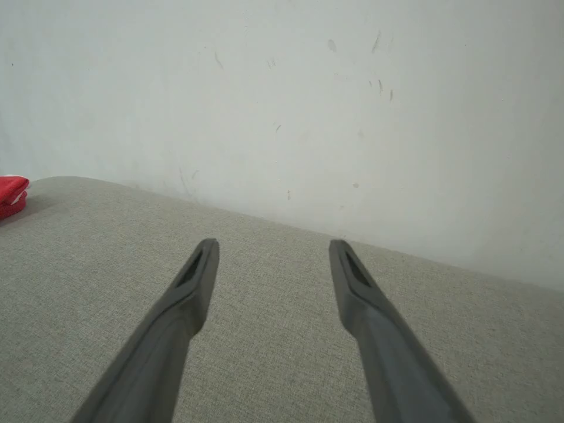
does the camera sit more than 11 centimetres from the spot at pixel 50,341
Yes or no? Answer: yes
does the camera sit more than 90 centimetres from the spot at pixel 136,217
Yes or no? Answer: no
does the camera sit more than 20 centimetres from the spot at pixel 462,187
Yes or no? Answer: yes
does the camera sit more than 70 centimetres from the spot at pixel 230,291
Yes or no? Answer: no
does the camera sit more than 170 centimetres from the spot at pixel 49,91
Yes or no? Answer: no
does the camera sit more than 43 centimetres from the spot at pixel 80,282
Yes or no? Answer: no
